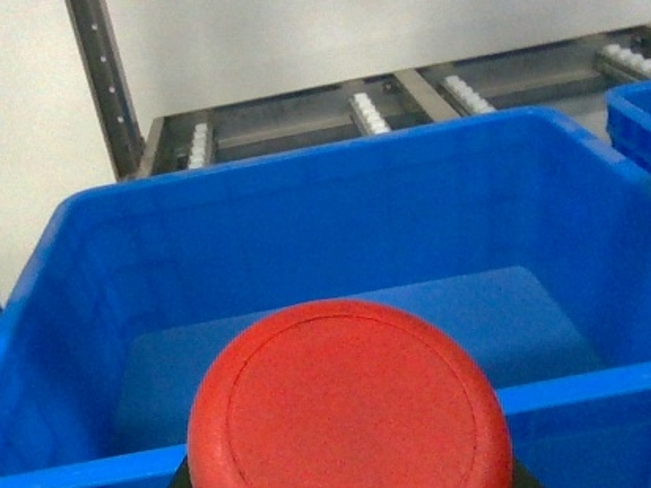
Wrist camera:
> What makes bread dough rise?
Yeast
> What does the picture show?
An empty blue plastic bin with a round red object in front of it, and a metal frame with rows of white rollers behind.
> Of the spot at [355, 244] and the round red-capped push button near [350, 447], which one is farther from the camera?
the spot at [355, 244]
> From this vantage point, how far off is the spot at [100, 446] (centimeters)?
47.5 cm
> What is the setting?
An industrial or warehouse-like area
